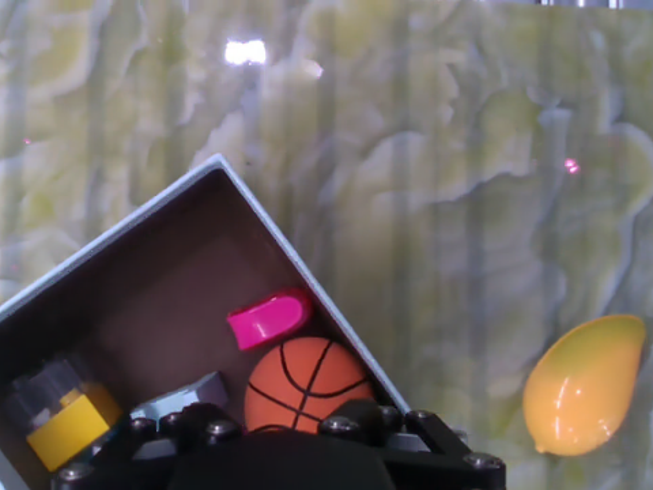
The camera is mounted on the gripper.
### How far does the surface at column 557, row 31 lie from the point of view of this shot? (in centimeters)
The z-distance from the camera to the surface at column 557, row 31 is 34.0 cm.

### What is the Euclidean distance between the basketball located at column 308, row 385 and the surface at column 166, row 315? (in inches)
The distance of the basketball located at column 308, row 385 from the surface at column 166, row 315 is about 3.6 in.

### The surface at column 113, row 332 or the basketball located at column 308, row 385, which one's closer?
Comparing the basketball located at column 308, row 385 and the surface at column 113, row 332, the smaller distance from the camera belongs to the basketball located at column 308, row 385.

